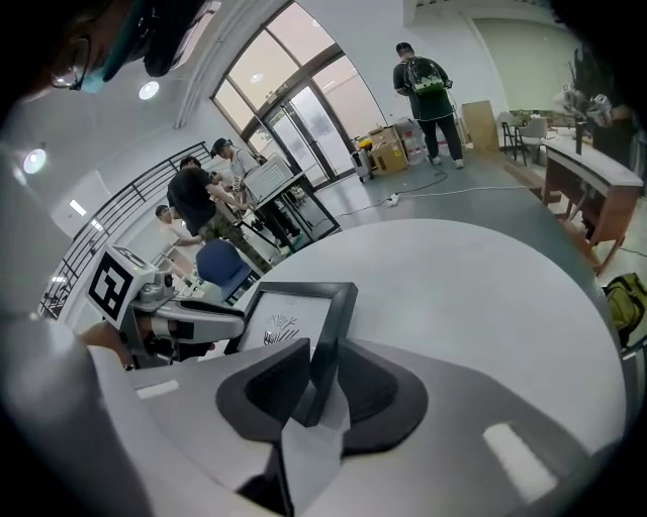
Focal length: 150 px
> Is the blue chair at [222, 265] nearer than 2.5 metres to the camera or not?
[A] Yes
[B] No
[A]
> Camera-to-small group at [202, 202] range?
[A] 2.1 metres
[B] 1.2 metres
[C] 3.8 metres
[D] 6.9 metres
[B]
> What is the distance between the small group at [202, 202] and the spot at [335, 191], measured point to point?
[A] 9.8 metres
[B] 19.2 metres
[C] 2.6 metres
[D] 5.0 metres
[C]
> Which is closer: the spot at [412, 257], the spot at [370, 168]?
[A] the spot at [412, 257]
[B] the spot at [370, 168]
[A]
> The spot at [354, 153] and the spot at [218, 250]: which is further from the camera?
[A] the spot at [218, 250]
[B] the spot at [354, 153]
[B]
